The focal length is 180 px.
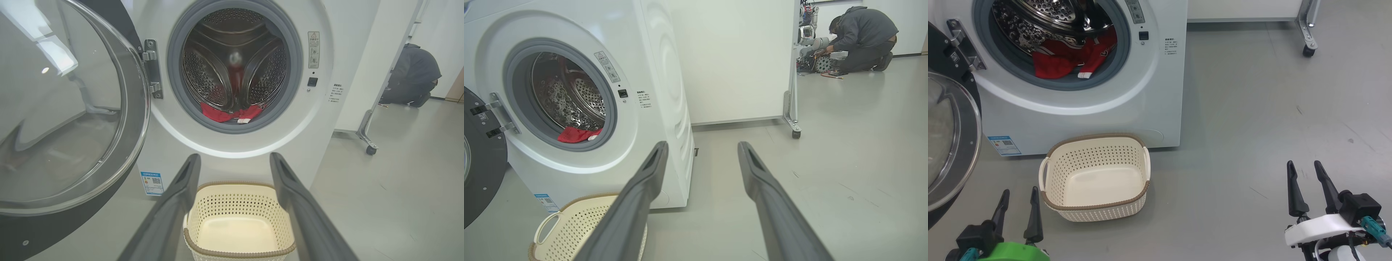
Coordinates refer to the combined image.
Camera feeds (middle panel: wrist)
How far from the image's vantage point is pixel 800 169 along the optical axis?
2.589 feet

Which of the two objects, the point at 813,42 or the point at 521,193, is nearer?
the point at 521,193

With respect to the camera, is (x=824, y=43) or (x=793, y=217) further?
(x=824, y=43)

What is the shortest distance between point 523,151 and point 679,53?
0.800 metres

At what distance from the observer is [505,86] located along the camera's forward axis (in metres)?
0.478

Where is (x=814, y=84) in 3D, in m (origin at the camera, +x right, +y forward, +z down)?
(1.294, 1.897, -0.654)

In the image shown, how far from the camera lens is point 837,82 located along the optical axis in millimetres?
1866

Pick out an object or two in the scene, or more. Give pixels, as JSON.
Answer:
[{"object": "person", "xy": [862, 32]}]

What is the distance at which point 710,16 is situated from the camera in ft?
2.839

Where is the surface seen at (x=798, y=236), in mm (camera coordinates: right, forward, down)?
(34, 58, 31)

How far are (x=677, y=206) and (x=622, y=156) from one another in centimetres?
27.7

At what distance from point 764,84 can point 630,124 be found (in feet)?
2.695

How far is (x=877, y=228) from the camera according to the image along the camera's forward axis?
1.658 ft

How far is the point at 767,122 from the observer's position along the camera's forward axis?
49.16 inches

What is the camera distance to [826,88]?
68.58 inches

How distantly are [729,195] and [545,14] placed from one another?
2.509 ft

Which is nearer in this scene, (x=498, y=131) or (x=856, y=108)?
(x=498, y=131)

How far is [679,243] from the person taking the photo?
577mm
